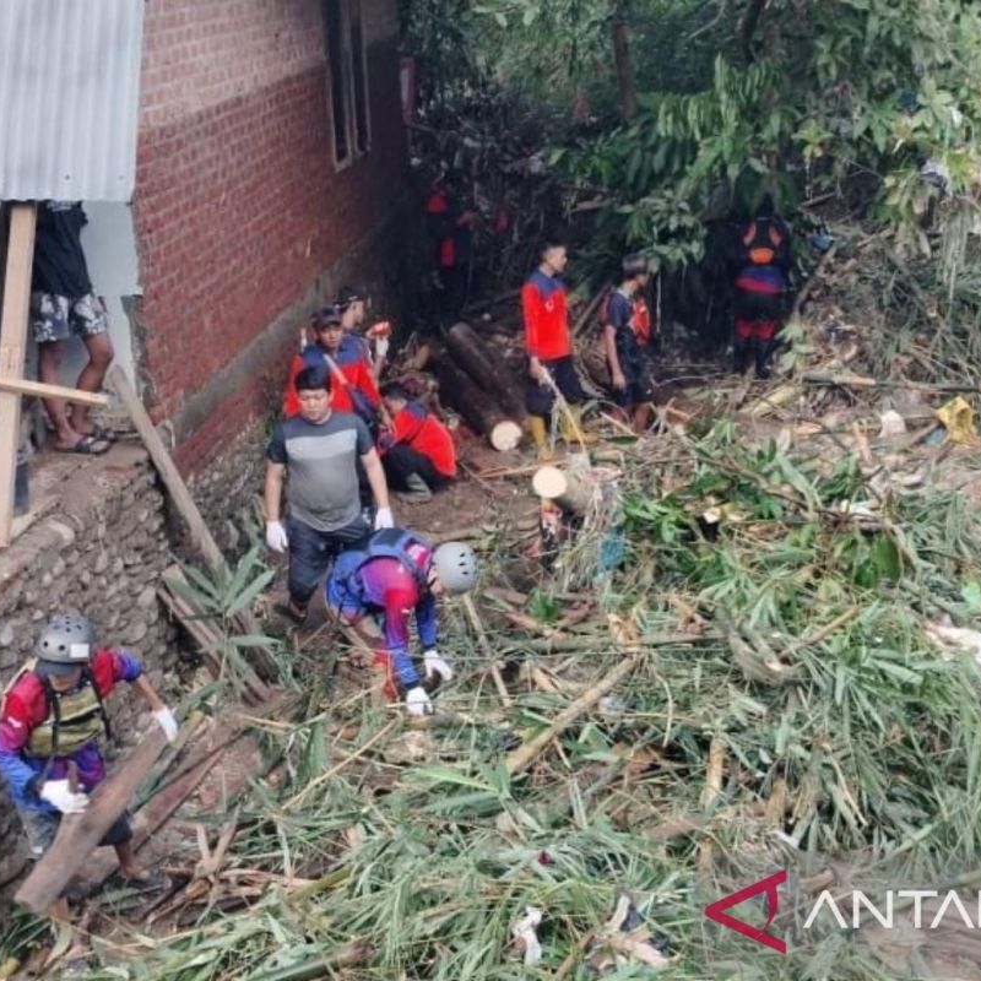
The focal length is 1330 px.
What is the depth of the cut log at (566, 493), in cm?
792.2
